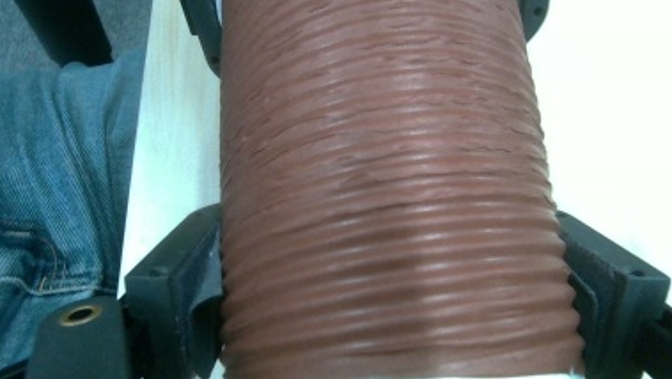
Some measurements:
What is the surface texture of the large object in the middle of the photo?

It is covered in wavy horizontal ridges.

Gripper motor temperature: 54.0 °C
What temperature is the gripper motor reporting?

The gripper motor is reporting 54.0 °C.

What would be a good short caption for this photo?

Brown ribbed object between black gripper fingers

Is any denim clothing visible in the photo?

Yes, on the left.

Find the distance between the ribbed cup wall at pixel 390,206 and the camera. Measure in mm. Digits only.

57

